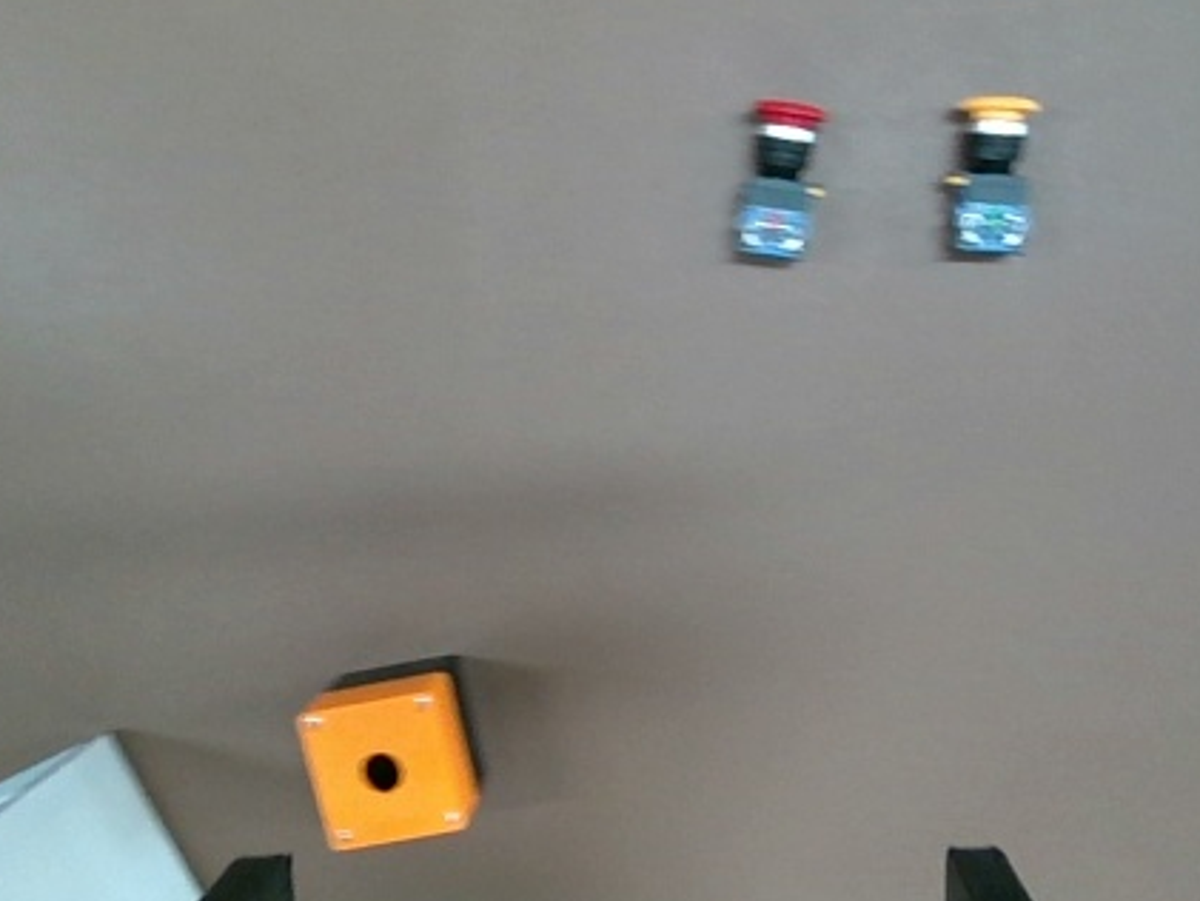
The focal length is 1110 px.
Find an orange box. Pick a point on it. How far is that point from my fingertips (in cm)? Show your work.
Where the fingertips would meet: at (620, 871), depth ≈ 16.4 cm
Orange box: at (391, 765), depth ≈ 58.1 cm
Ahead = object depth - fingertip depth = 58.1 - 16.4 = 41.7 cm
Right of the fingertips ≈ -14.8 cm
Down from the fingertips ≈ 9.7 cm
Straight-line distance = √(ahead² + right² + down²) = √(41.7² + (-14.8)² + 9.7²) = 45.3 cm
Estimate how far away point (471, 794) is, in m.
0.59
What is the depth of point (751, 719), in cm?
63.0
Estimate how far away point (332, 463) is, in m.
0.61
